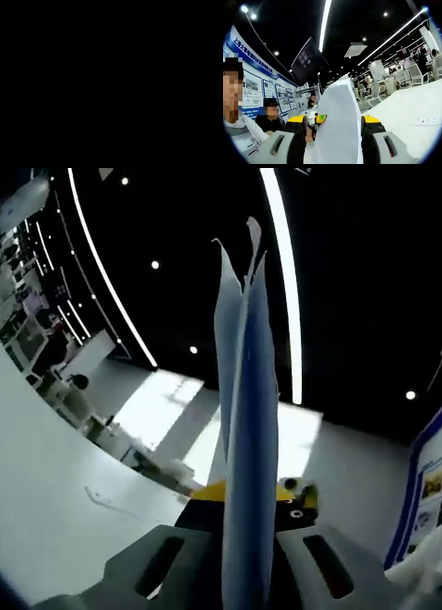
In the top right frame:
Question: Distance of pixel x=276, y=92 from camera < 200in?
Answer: yes

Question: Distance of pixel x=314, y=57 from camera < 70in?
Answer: yes

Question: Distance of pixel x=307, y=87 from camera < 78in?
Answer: no

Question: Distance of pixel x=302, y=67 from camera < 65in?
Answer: yes

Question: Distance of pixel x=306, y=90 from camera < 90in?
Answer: no

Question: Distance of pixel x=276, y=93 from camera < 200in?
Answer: yes

